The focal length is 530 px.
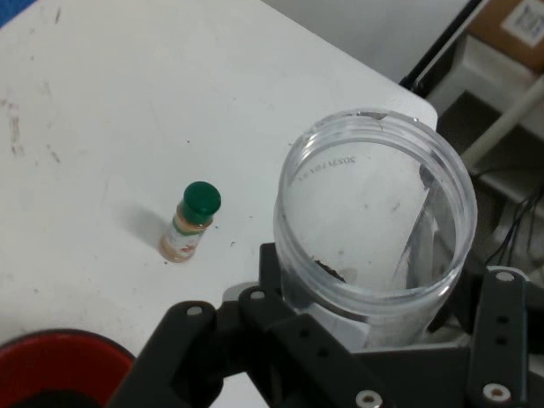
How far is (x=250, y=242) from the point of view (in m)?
0.622

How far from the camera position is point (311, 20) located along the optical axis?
3.790 ft

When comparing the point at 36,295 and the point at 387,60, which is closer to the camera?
the point at 36,295

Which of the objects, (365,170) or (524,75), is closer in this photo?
(365,170)

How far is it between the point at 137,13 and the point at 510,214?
4.502 feet

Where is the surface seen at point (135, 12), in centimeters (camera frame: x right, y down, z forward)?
(-19.3, -27.0, 75.9)

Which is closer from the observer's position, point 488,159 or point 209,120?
point 209,120

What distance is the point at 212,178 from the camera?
2.136 feet

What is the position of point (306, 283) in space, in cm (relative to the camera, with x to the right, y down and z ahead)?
(1.0, 2.4, 16.1)

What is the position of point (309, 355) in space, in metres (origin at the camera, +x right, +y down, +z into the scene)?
(0.008, 0.030, 0.108)

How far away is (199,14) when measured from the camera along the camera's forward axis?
816 millimetres

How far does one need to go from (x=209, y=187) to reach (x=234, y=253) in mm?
119

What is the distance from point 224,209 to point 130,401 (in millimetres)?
532

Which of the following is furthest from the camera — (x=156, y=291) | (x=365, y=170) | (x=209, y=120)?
(x=209, y=120)

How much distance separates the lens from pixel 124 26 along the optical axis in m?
0.736

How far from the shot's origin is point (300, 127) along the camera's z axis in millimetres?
770

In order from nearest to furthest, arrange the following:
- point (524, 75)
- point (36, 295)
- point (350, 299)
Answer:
1. point (350, 299)
2. point (36, 295)
3. point (524, 75)

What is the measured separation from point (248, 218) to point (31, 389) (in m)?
0.293

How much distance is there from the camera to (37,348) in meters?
0.418

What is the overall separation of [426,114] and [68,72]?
0.579 meters

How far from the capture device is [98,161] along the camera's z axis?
600 mm

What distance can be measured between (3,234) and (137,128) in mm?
204

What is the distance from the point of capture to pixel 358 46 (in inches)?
46.52
